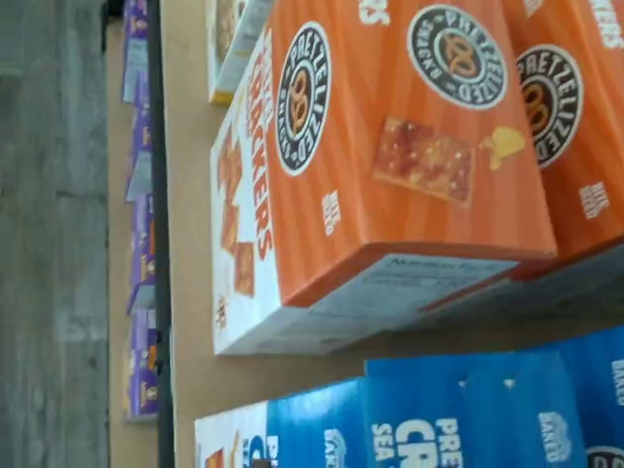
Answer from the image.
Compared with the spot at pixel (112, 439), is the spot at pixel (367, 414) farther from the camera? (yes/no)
no
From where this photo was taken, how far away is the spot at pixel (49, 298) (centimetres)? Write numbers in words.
one hundred one centimetres
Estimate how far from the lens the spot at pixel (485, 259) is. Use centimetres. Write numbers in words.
nineteen centimetres
